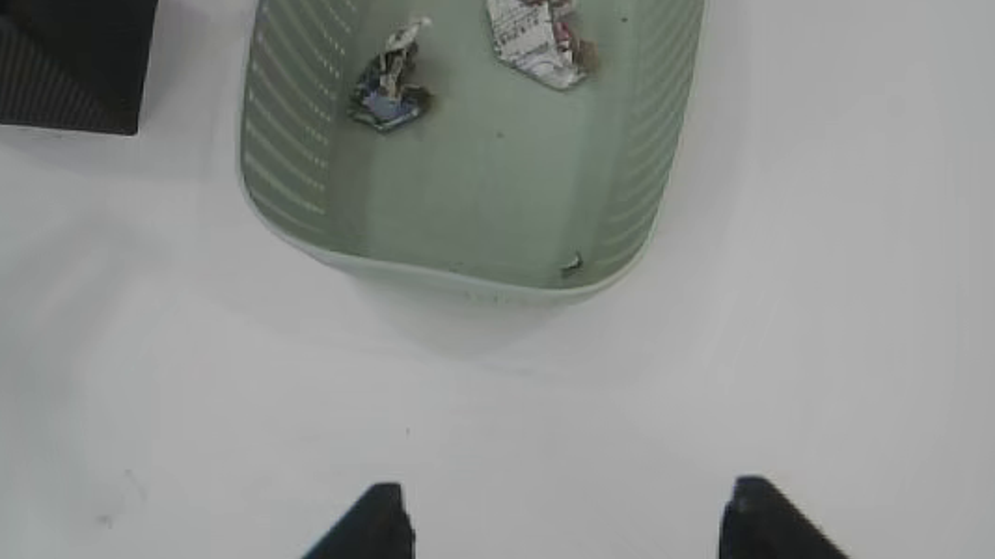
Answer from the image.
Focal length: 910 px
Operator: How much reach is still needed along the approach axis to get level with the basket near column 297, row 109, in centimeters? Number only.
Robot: 26.8
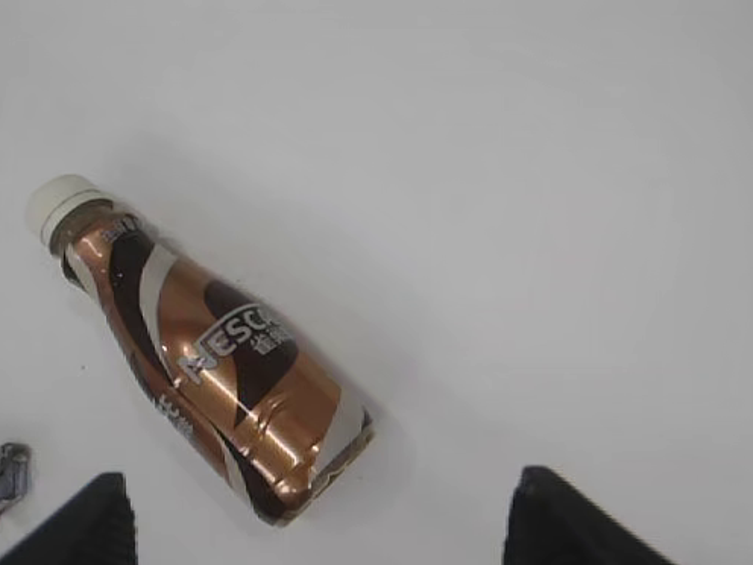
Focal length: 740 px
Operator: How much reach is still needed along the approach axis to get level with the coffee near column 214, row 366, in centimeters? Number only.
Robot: 14.0
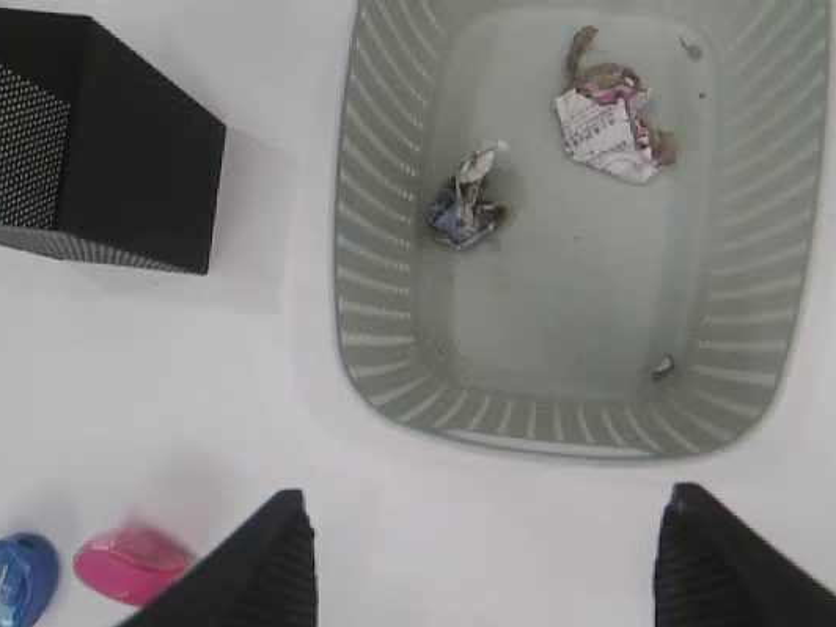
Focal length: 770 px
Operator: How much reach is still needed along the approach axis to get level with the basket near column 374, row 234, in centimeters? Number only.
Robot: 18.9
